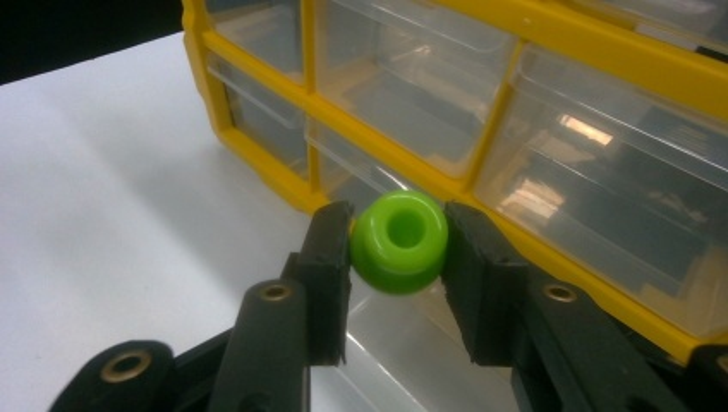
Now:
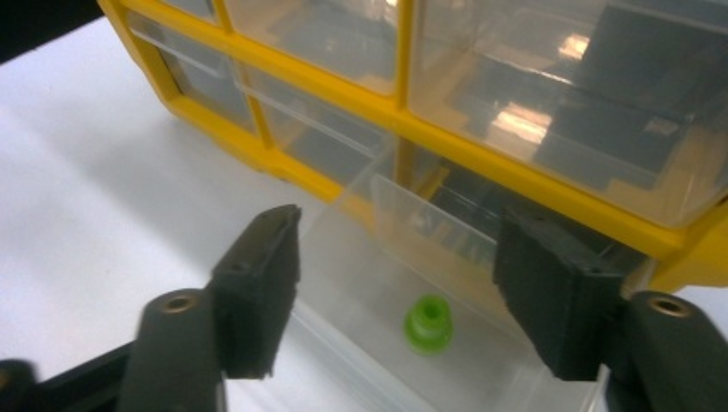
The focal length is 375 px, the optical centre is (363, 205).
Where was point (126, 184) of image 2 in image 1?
[169, 203]
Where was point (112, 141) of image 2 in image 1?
[158, 159]
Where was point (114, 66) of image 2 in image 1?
[166, 86]
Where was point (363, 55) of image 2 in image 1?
[437, 140]
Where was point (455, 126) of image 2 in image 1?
[512, 214]
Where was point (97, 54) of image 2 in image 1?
[150, 72]
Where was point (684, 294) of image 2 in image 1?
hidden
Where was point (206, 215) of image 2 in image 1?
[244, 245]
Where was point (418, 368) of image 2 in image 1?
out of view
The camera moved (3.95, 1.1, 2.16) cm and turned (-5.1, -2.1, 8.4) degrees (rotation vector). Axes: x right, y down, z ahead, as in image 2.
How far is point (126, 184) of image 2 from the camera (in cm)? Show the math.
Same point in image 1: (169, 203)
Lens distortion: small
Without the rotation = (169, 203) rotated by (5.1, 2.1, -8.4) degrees = (185, 197)
Shift in x = 185 - 126 = 59 px
Pixels from centre = 185 - 363 = -178 px
Depth = (focal length * move right - pixels from centre * move ahead) / shift = (375 * 3.95 - (-178) * 2.16) / 59 = (1481.25 - (-384.48)) / 59 = 1865.73 / 59 = 31.6 cm
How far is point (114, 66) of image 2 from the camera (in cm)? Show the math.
Same point in image 1: (166, 86)
Lens distortion: small
Without the rotation = (166, 86) rotated by (5.1, 2.1, -8.4) degrees = (160, 81)
Shift in x = 160 - 114 = 46 px
Pixels from centre = 160 - 363 = -203 px
Depth = (focal length * move right - pixels from centre * move ahead) / shift = (375 * 3.95 - (-203) * 2.16) / 46 = (1481.25 - (-438.48)) / 46 = 1919.73 / 46 = 41.7 cm
